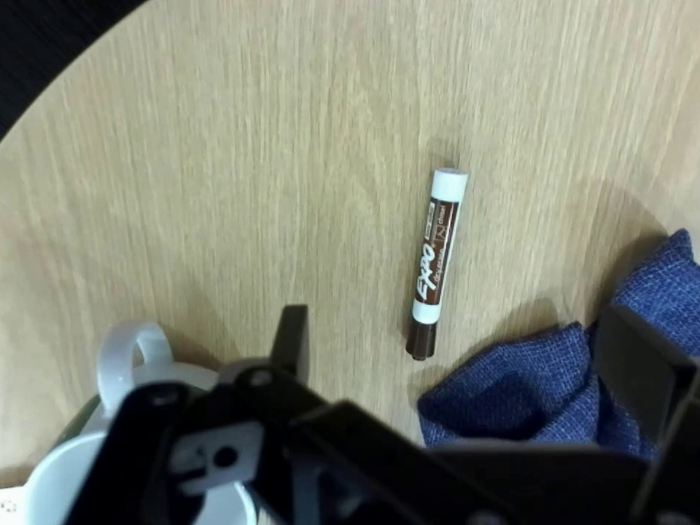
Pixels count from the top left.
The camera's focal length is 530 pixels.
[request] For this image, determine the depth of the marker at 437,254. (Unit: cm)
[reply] 30.0 cm
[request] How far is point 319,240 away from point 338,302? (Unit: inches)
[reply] 1.7 in
